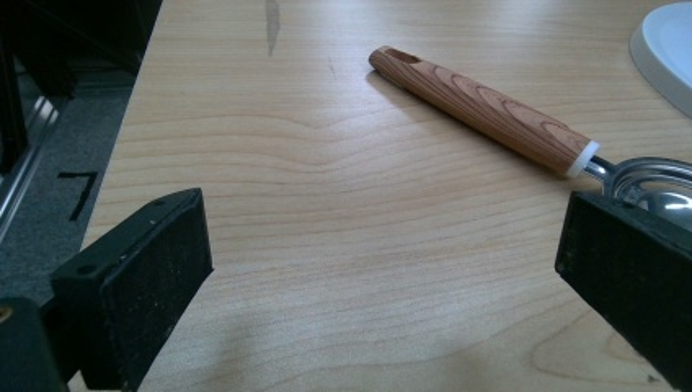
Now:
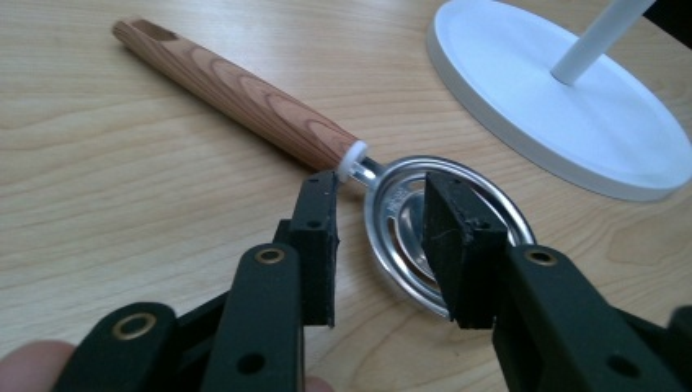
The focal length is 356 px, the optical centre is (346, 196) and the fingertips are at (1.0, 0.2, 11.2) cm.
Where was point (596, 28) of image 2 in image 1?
out of view
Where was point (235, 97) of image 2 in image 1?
[476, 104]
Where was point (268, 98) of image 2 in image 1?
[504, 105]
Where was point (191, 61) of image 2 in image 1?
[436, 77]
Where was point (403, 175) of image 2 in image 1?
[635, 174]
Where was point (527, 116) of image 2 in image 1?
out of view
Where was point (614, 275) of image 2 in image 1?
out of view
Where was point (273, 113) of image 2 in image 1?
[511, 117]
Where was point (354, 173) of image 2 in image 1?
[587, 169]
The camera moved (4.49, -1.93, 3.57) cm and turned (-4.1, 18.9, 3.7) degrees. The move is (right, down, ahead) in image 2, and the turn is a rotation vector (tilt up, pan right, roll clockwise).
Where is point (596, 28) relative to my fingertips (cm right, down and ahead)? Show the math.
Match in image 1: out of view, so can't triangulate
Estimated depth ≈ 23.0 cm
Right of the camera ≈ 16.4 cm
Down from the camera ≈ -11.0 cm
From the fingertips = (right, down, depth) − fingertips = (16.4, -11.0, 23.0) − (1.0, 0.2, 11.2) = (15.4, -11.2, 11.8) cm
Between the fingers? no
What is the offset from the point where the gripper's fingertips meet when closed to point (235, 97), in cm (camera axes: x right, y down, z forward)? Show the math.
Match in image 1: (476, 104)
Lens distortion: small
With the camera's turn undone = (476, 104) rotated by (4.1, -18.9, -3.7) degrees = (348, 78)
Shift in x = 348 − 235 = 113 px
Pixels from centre = 348 − 346 = 2 px
Depth = (focal length × move right − pixels from centre × move ahead) / shift = (356 × 4.49 − 2 × 3.57) / 113 = (1598.44 − 7.14) / 113 = 1591.3 / 113 = 14.1 cm
Right of the camera = (x − centre x) × depth / focal length = (235 − 346) × 14.1 / 356 = -4.4 cm
Down from the camera = (y − centre y) × depth / focal length = (97 − 196) × 14.1 / 356 = -3.9 cm
From the fingertips = (right, down, depth) − fingertips = (-4.4, -3.9, 14.1) − (1.0, 0.2, 11.2) = (-5.4, -4.1, 2.9) cm
Between the fingers? no
